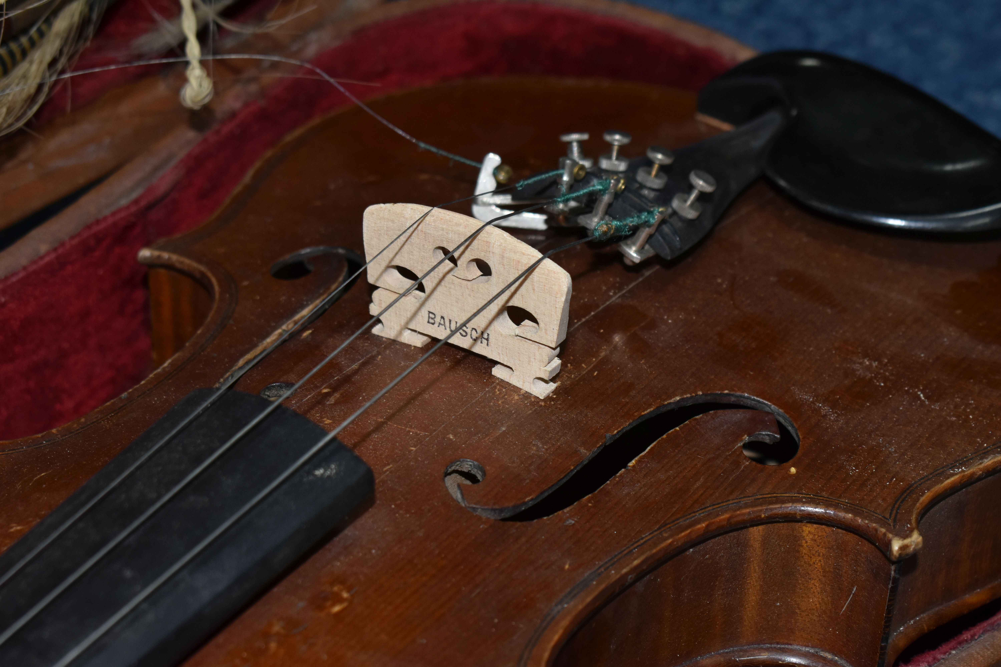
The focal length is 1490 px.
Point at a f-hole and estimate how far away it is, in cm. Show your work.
Position in the image: (647, 438)
Edges: (504, 518), (777, 410)
Apparent span = √((777 − 504)² + (518 − 410)²) = 294 px
Actual span ≈ 6.1 cm
Depth = focal length × actual span / apparent span = 1490 × 6.1 / 294 = 30.9 cm
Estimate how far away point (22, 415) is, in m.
0.334
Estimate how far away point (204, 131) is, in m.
0.362
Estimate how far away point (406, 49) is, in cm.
41.1
